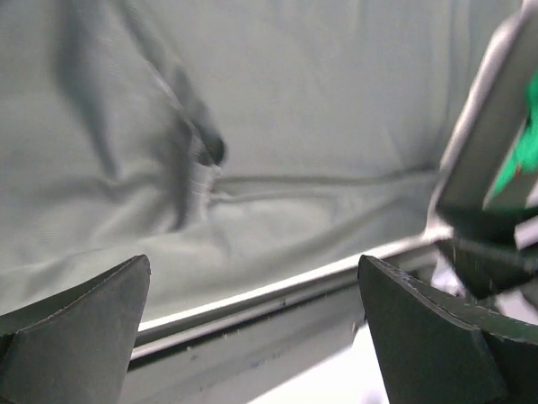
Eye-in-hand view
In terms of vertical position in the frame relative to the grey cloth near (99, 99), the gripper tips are further down.
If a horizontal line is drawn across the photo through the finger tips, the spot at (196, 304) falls below it.
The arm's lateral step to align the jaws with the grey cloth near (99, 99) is 7.6 cm left.
